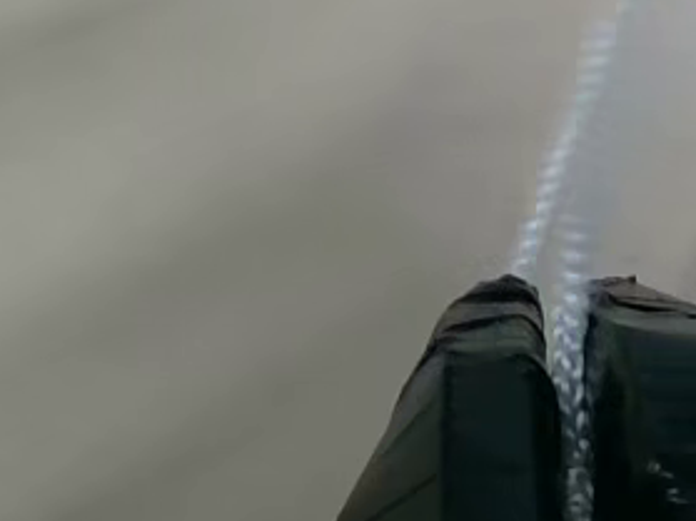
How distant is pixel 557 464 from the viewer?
2.66 inches

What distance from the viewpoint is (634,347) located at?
0.071m

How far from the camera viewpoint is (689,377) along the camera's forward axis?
0.223ft

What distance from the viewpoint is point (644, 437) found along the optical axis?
64 mm

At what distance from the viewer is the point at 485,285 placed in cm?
9.2

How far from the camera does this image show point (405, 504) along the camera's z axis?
2.48 inches

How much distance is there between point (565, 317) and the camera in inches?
3.24

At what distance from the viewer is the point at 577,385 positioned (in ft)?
0.248

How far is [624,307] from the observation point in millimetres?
79
